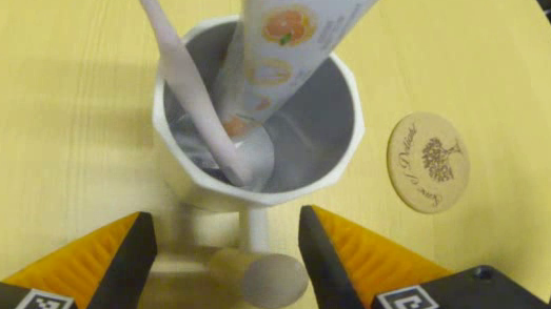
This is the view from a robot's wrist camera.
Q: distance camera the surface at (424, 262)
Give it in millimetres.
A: 109mm.
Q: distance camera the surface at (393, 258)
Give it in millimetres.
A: 115mm.
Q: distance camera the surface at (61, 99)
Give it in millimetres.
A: 196mm.
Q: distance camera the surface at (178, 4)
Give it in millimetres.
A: 243mm.
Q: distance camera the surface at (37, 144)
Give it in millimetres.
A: 184mm.
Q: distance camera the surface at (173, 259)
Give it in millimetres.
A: 202mm.
